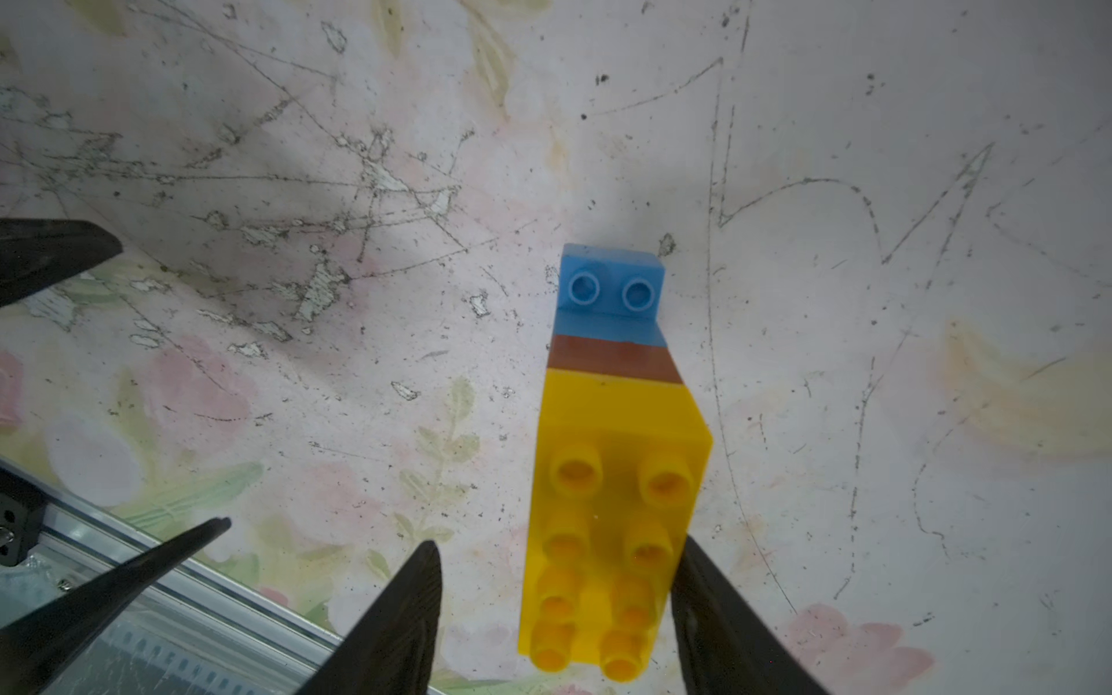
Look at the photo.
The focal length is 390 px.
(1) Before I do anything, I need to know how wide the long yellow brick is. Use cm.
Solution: 3.3 cm
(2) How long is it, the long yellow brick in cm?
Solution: 6.5 cm
